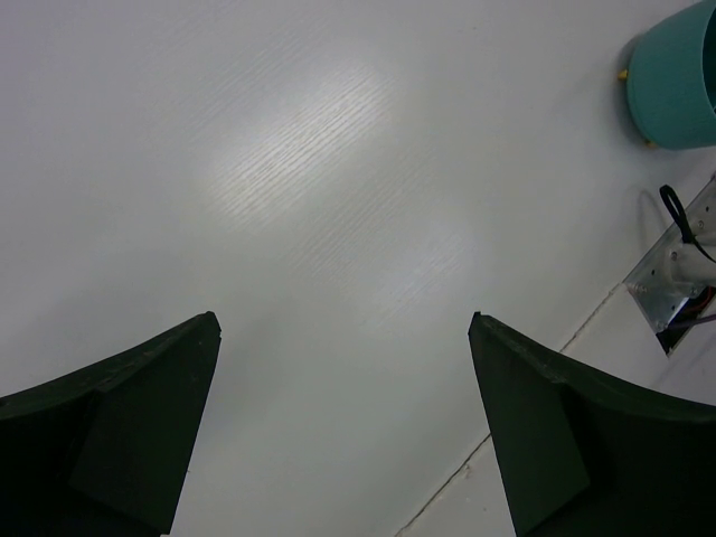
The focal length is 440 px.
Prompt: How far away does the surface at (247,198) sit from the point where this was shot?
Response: 36.3cm

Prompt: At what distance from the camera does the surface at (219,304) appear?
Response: 36.1cm

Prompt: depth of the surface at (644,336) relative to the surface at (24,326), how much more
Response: 22.0cm

